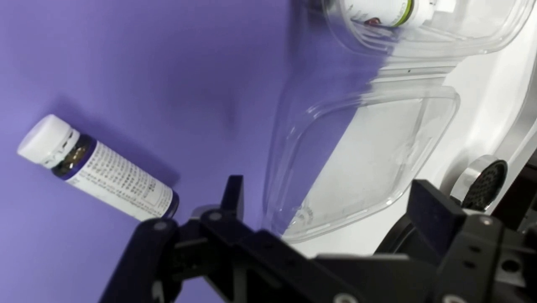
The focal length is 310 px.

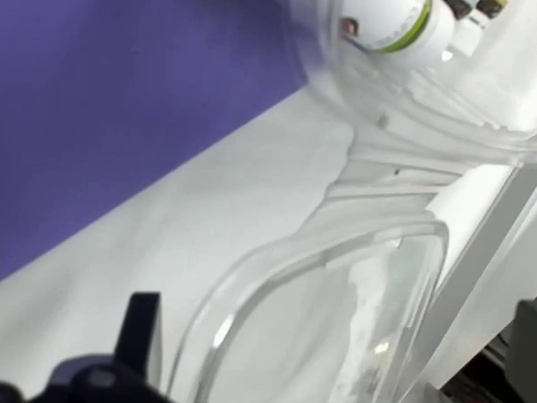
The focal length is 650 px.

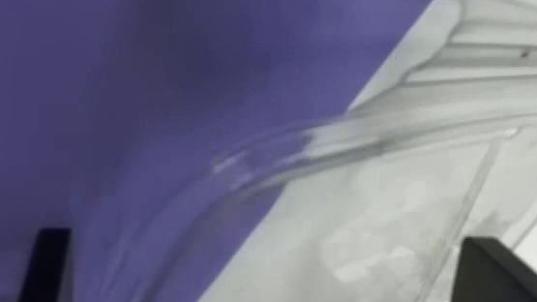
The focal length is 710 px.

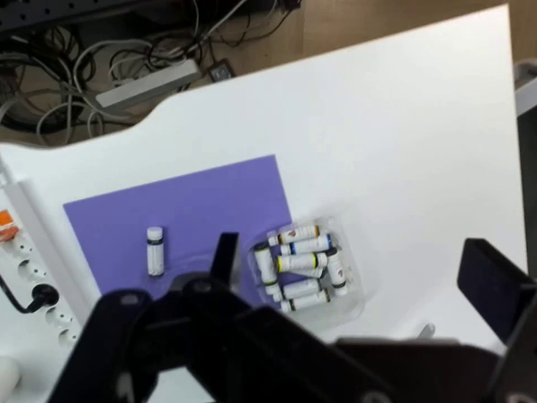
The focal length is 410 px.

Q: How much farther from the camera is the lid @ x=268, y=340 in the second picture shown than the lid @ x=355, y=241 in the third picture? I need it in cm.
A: 6.8
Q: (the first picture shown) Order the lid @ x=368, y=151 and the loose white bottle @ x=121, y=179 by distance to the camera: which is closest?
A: loose white bottle
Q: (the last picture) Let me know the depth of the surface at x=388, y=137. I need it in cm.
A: 60.3
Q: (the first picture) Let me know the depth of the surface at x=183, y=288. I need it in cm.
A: 23.5
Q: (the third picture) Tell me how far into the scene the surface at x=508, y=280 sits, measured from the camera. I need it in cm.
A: 14.8
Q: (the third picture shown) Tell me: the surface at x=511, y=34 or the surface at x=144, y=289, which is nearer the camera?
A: surface at x=144, y=289
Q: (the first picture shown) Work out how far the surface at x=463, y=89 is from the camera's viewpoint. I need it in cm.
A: 33.1
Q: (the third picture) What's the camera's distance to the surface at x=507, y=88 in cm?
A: 26.2
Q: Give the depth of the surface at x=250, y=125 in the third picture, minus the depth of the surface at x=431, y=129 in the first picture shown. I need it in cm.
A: -14.9
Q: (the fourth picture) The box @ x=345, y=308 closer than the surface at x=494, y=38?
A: no
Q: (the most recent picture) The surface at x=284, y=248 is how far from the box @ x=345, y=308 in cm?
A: 16.3
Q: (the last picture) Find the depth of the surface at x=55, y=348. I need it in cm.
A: 69.1
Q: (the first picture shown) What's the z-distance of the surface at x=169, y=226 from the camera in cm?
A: 10.8
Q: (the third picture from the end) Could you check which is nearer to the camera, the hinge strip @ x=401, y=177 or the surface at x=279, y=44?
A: surface at x=279, y=44
